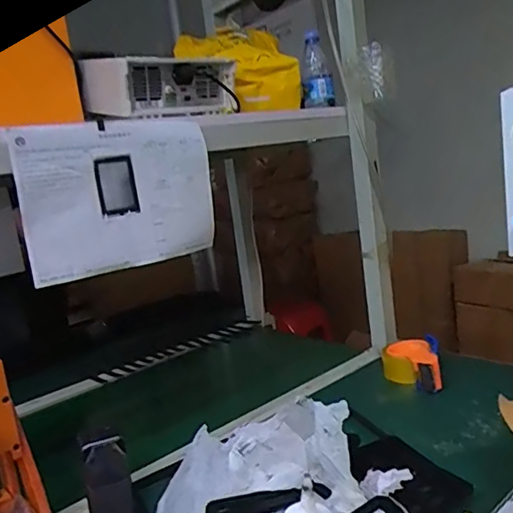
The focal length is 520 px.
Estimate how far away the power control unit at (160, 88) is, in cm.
86.7
